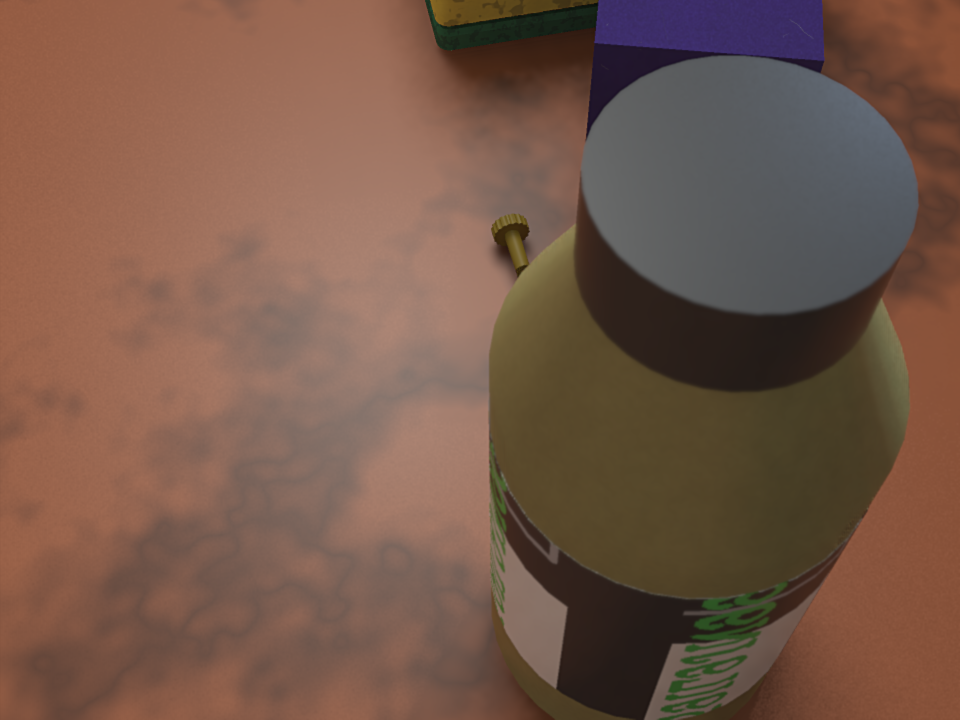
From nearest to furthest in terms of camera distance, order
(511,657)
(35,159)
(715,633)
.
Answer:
(715,633) → (511,657) → (35,159)

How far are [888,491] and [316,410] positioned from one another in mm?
101

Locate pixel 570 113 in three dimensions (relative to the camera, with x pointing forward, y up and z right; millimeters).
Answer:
(258, 52, 19)

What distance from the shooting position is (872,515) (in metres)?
0.208

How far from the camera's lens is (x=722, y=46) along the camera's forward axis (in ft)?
0.696

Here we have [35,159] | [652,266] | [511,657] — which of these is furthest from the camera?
[35,159]

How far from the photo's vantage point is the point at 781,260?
10.5 cm

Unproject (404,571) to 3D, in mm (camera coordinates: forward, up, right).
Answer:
(204, -35, -13)

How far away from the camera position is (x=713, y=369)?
11.0 cm

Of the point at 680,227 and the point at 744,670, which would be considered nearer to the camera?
the point at 680,227

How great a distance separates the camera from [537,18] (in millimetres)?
265

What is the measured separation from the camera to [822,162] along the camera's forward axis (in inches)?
4.35

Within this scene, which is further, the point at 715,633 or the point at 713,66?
the point at 715,633

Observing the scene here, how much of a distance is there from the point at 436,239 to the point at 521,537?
4.14 inches

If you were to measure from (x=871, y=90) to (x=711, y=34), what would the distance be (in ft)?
0.207

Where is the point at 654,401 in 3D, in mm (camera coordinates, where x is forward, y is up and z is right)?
(117, -4, 17)

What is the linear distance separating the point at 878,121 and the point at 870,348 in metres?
0.022

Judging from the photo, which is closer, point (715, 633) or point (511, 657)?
point (715, 633)

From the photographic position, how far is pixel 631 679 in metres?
0.161

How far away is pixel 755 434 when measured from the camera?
11.7cm

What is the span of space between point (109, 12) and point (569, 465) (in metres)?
0.197

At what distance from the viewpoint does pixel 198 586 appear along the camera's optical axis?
0.203 meters

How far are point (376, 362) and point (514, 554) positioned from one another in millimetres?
79
